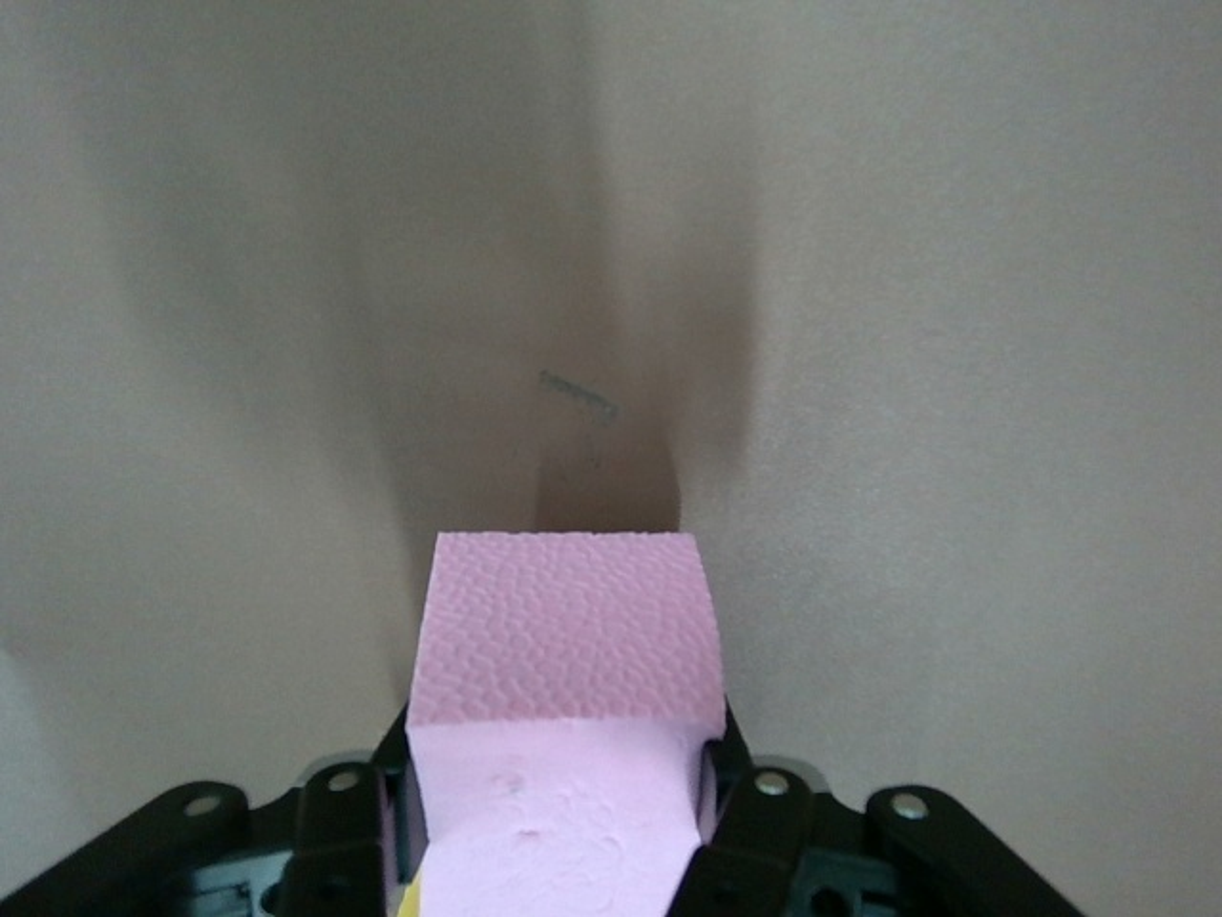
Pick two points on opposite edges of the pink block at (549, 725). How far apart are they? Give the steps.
True size ~ 5.2 cm
Edges: (409, 725), (722, 725)
Apparent size = 722 - 409 = 313 px
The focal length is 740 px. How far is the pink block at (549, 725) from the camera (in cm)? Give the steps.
Distance = focal length * true size / apparent size = 740 * 5.2 / 313 = 12.3 cm
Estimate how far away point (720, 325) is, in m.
0.168
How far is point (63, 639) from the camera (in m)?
0.212
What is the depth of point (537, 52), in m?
0.150
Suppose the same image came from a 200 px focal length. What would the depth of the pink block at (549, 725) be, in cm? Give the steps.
Distance = focal length * true size / apparent size = 200 * 5.2 / 313 = 3.3 cm
